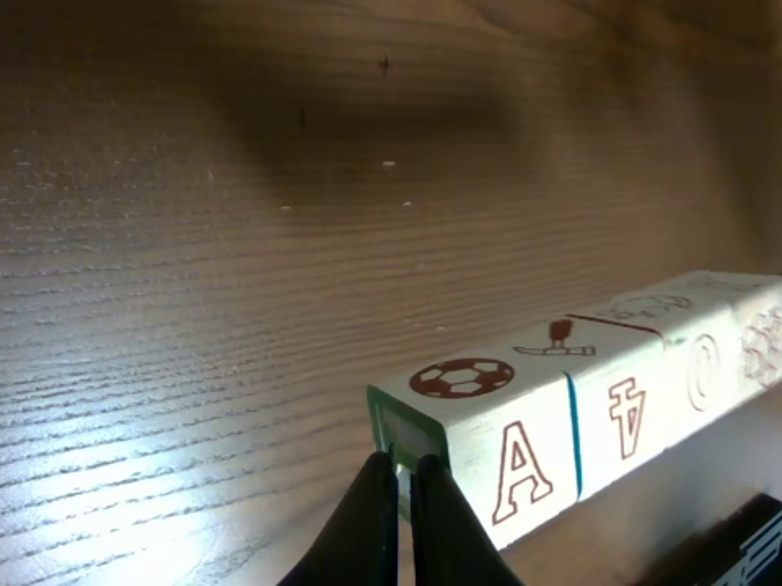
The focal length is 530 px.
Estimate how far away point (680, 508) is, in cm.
42.2
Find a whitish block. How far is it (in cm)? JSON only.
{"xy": [549, 409], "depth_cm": 10.0}
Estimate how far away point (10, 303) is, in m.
0.14
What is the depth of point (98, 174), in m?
0.15
